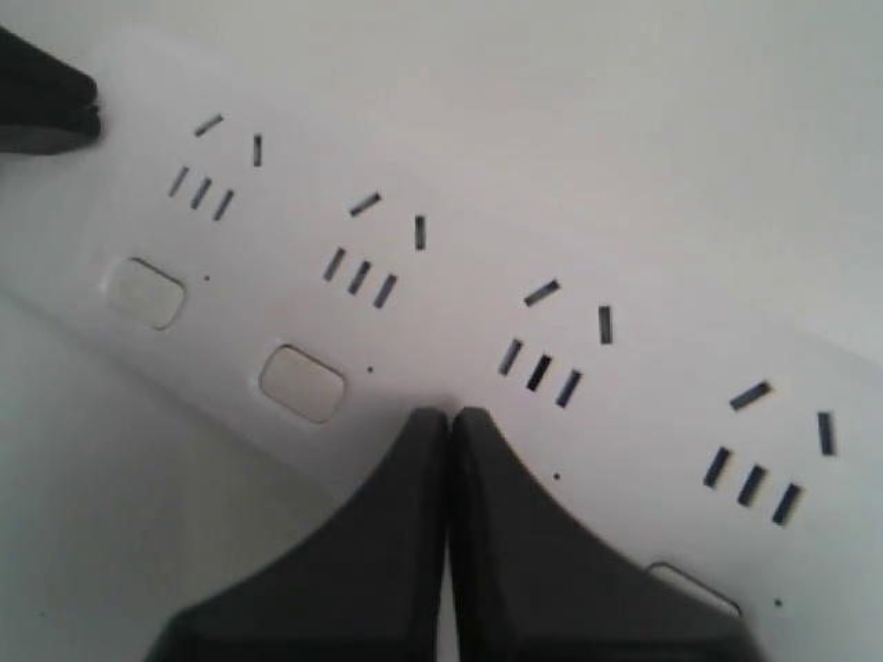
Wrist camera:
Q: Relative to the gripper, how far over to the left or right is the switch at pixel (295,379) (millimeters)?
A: Roughly 31 millimeters left.
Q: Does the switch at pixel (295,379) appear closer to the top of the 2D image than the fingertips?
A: Yes.
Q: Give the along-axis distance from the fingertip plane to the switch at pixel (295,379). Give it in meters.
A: The switch at pixel (295,379) is 0.024 meters ahead.
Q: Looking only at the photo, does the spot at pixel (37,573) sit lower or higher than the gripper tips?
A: The spot at pixel (37,573) is lower in the photo.
